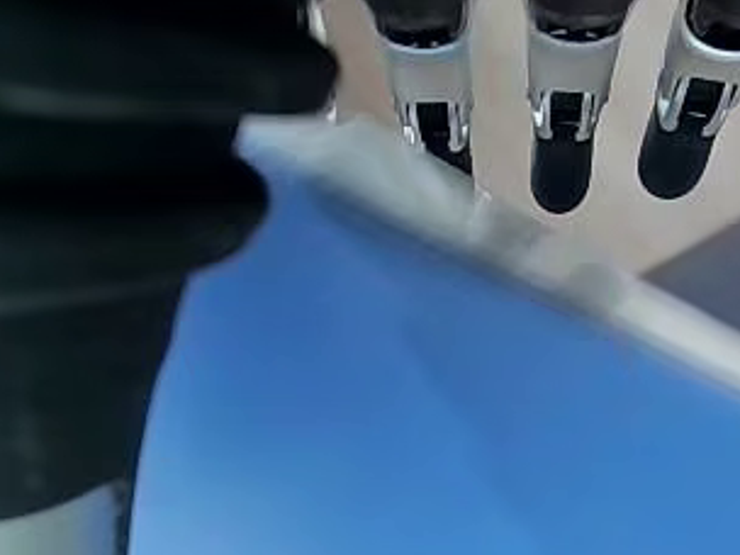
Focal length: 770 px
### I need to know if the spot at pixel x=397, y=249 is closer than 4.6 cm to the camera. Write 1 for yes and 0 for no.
0

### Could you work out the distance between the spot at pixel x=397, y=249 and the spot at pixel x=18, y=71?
It comes to 6.2 cm.

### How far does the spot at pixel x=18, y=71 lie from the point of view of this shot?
Close to 5.4 cm.

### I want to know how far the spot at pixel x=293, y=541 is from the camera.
Around 12.4 cm.

